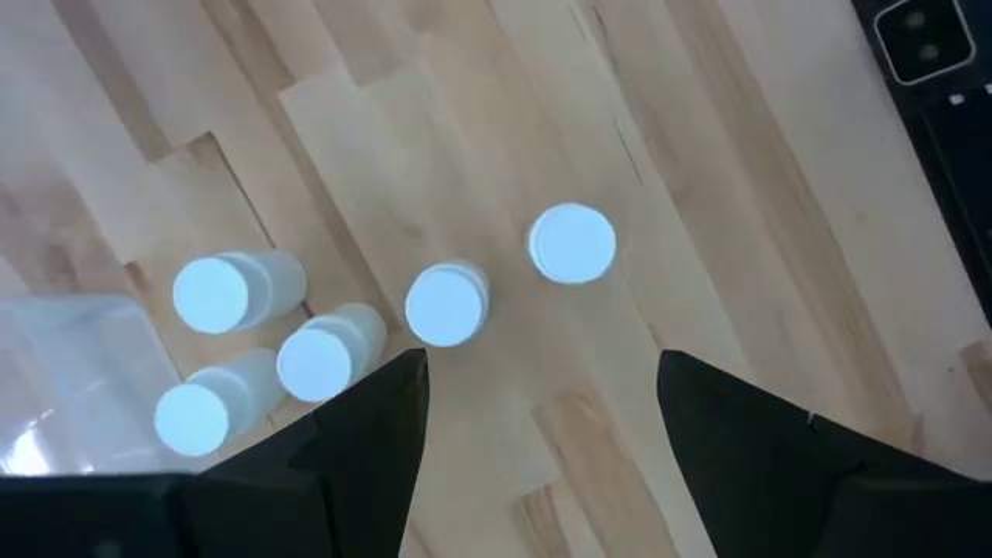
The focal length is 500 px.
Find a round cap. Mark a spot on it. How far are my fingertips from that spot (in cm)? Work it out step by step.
Where the fingertips would meet: at (547, 370), depth ≈ 11.0 cm
Round cap: at (574, 237), depth ≈ 22.9 cm
Forward = object depth - fingertip depth = 22.9 - 11.0 = 11.9 cm
Right of the fingertips ≈ 2.3 cm
Down from the fingertips ≈ -3.9 cm
Distance = √(forward² + right² + down²) = √(11.9² + 2.3² + (-3.9)²) = 12.7 cm
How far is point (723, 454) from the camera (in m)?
0.081
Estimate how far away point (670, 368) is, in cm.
10.1
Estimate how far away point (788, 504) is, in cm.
6.6
